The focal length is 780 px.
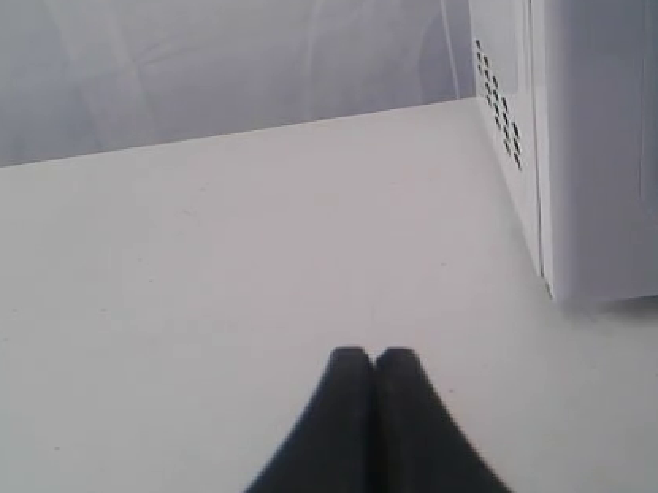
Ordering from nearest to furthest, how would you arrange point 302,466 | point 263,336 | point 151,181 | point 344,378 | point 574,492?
1. point 302,466
2. point 344,378
3. point 574,492
4. point 263,336
5. point 151,181

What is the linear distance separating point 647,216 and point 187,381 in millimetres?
241

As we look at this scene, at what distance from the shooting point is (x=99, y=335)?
457 mm

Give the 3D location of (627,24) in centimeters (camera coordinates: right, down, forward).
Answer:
(10.3, -7.7, 26.3)

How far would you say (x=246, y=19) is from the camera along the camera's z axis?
61.4 centimetres

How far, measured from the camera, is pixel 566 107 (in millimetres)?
291

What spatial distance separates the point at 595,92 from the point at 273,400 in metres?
0.214

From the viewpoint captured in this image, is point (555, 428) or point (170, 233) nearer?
point (555, 428)

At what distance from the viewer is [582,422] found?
0.352 meters

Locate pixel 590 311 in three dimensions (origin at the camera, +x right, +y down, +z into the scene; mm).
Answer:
(131, 32, 389)

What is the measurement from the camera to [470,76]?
62.8 centimetres

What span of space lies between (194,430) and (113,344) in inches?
3.36

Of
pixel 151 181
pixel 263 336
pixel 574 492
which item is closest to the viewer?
pixel 574 492

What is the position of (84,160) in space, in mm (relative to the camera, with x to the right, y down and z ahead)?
(-191, -68, 621)

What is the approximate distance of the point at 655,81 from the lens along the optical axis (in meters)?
0.281

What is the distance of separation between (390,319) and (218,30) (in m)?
0.319

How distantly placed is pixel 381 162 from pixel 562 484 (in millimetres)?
261

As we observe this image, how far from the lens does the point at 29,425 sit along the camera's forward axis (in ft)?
1.378

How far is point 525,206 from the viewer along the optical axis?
0.391 metres

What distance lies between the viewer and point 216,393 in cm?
40.6

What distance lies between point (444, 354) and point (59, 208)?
0.318 m

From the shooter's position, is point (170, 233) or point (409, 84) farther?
point (409, 84)
